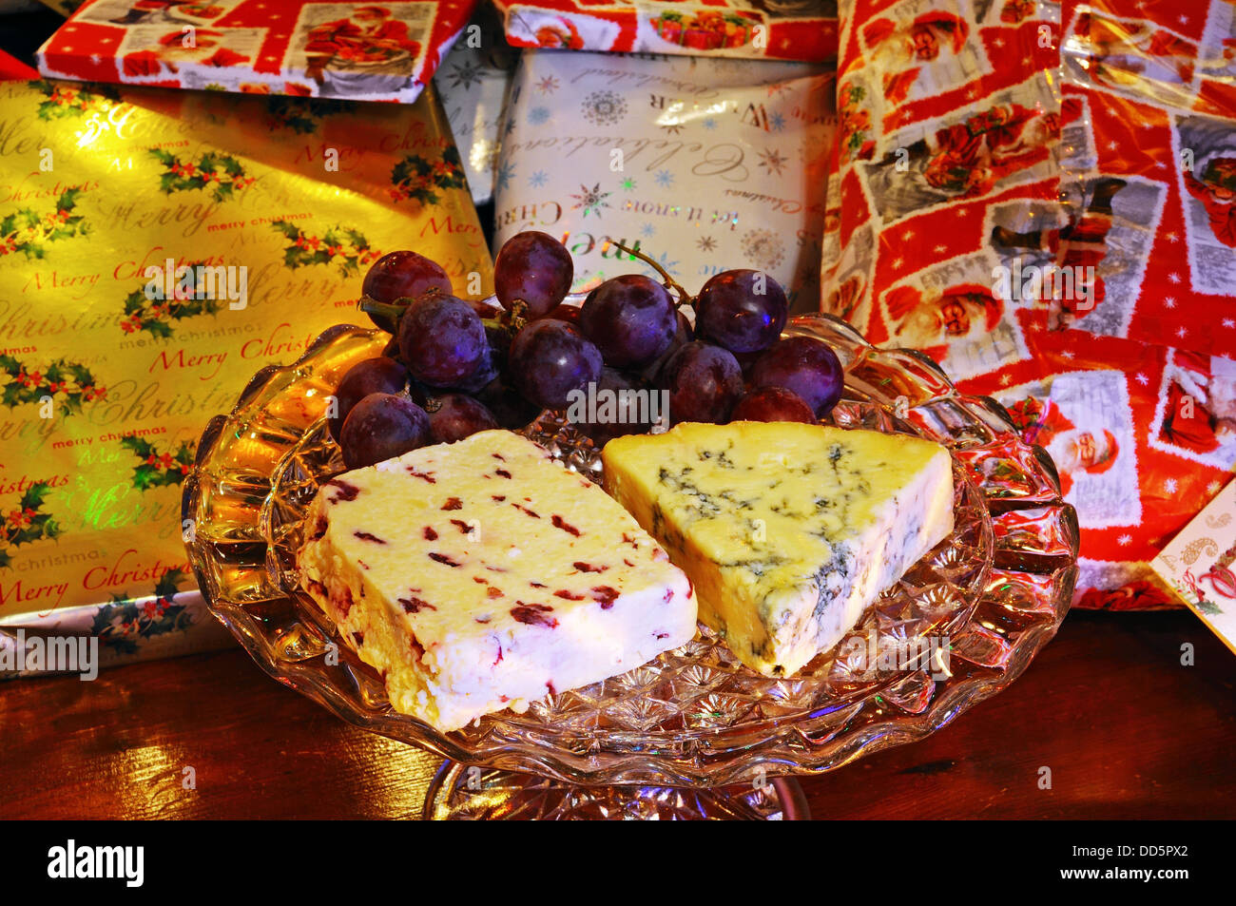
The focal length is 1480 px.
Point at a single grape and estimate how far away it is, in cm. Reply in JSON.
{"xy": [802, 371], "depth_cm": 42.0}
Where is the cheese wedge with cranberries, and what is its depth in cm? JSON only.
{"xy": [487, 579], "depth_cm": 34.6}
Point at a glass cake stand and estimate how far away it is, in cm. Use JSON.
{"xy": [688, 686], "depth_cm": 35.7}
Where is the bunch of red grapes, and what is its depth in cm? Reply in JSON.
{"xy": [567, 354], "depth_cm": 39.6}
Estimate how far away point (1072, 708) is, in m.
0.464
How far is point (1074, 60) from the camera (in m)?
0.522
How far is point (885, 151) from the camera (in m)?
0.561
